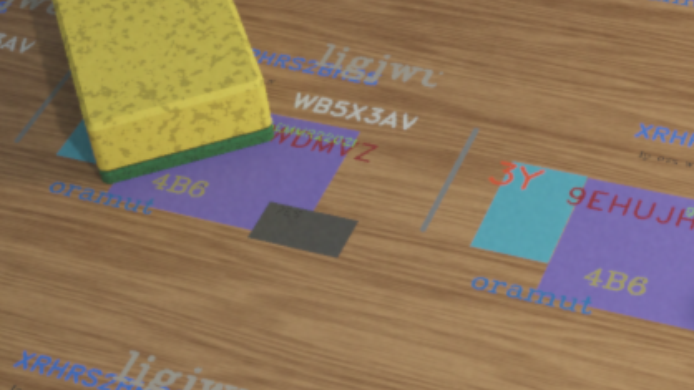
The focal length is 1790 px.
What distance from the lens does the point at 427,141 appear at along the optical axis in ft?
2.164

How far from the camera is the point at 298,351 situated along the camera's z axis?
0.594 metres

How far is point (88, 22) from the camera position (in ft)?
2.250

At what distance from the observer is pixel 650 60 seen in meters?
0.678

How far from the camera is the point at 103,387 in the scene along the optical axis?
59.2 cm

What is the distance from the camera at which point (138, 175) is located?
0.662 m

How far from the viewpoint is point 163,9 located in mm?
687

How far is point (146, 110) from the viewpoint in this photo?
646 mm
